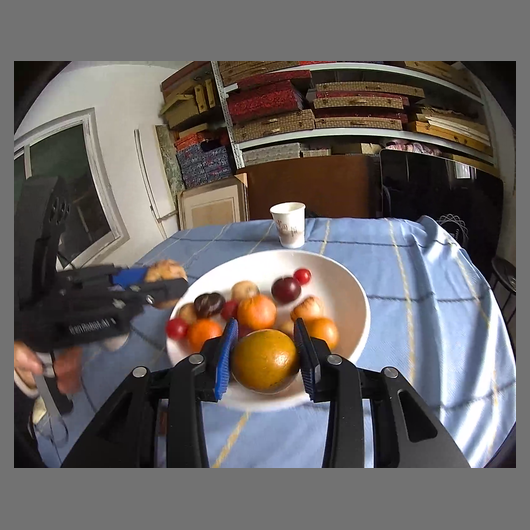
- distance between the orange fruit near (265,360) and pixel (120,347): 32.2 cm
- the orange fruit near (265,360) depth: 8.2 cm
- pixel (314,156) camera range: 97.1 cm
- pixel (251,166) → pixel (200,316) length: 122.1 cm
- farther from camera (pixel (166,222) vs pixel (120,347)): pixel (166,222)
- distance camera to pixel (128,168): 101.0 cm
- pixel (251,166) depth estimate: 115.7 cm
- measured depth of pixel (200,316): 21.7 cm
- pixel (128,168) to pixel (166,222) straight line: 58.4 cm
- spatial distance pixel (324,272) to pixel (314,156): 100.2 cm
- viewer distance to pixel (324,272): 28.2 cm
